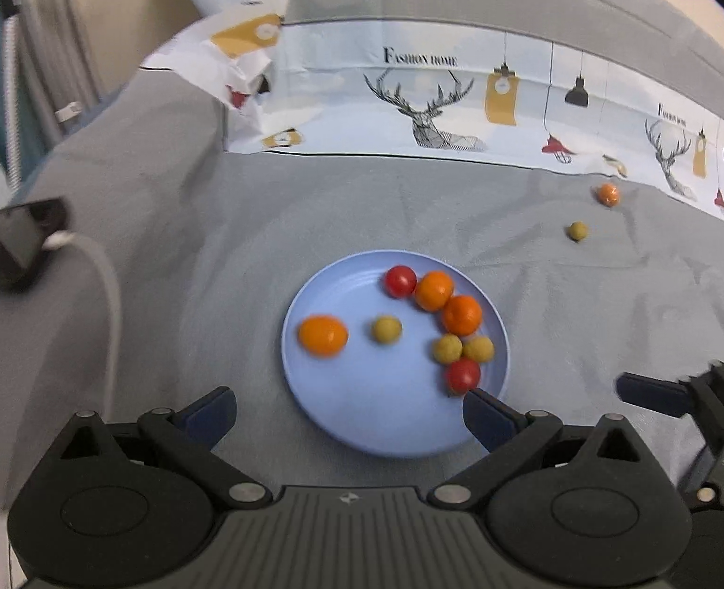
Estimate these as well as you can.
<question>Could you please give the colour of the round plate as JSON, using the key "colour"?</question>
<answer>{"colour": "light blue"}</answer>
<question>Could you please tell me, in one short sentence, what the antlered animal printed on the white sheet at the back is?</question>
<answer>It is a deer.</answer>
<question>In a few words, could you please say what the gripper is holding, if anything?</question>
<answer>Nothing; it is empty.</answer>
<question>Which of the point at [485, 430] and the small orange fruit located at [608, 194] is the camera farther from?</question>
<answer>The small orange fruit located at [608, 194].</answer>
